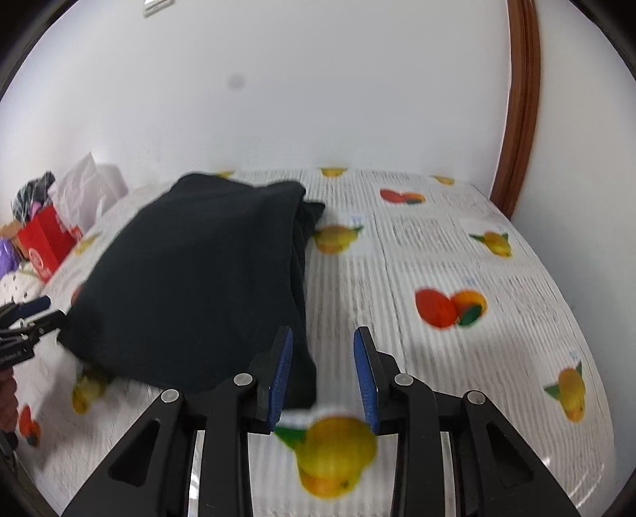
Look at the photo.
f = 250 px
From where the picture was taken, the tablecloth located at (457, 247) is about 11.3 inches away.
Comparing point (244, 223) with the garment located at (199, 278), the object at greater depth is point (244, 223).
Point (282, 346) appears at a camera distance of 3.9 inches.
